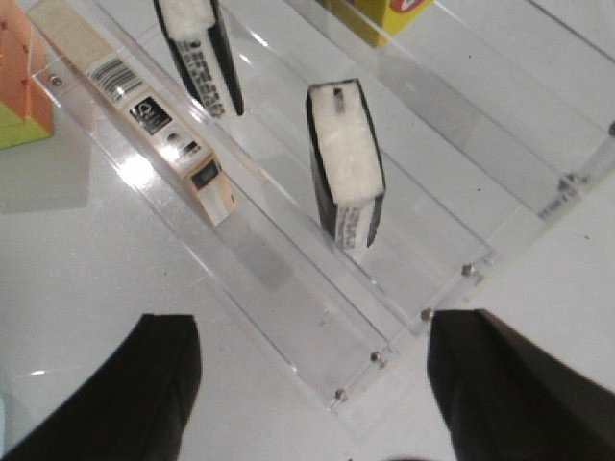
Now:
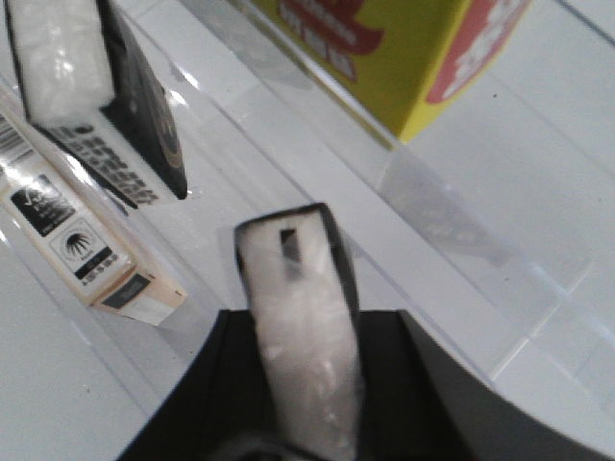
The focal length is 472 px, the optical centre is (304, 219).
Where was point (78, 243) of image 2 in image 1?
[175, 139]
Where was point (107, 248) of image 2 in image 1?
[193, 142]
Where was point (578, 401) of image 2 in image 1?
[535, 281]
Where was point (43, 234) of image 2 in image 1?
[152, 134]
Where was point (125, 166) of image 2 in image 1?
[210, 79]
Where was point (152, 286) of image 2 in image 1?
[219, 179]
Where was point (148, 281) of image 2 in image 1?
[217, 172]
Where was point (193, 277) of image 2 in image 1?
[240, 195]
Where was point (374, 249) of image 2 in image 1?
hidden
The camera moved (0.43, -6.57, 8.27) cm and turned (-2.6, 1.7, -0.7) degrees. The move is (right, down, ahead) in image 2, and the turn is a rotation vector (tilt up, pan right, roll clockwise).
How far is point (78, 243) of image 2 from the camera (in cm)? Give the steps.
Match in image 1: (175, 139)
Lens distortion: small
Without the rotation = (175, 139) rotated by (2.6, -1.7, 0.7) degrees = (160, 114)
Parallax in y = 114 - 243 = -129 px
Pixels from centre = 114 - 219 = -105 px
Depth = (focal length × move down - pixels from centre × move ahead) / parallax = (472 × (-6.57) - (-105) × 8.27) / (-129) = (-3101.04 - (-868.35)) / (-129) = -2232.69 / (-129) = 17.3 cm
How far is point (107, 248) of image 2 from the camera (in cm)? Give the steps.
Match in image 1: (193, 142)
Lens distortion: small
Without the rotation = (193, 142) rotated by (2.6, -1.7, 0.7) degrees = (178, 118)
Parallax in y = 118 - 248 = -130 px
Pixels from centre = 118 - 219 = -101 px
Depth = (focal length × move down - pixels from centre × move ahead) / parallax = (472 × (-6.57) - (-101) × 8.27) / (-130) = (-3101.04 - (-835.27)) / (-130) = -2265.77 / (-130) = 17.4 cm
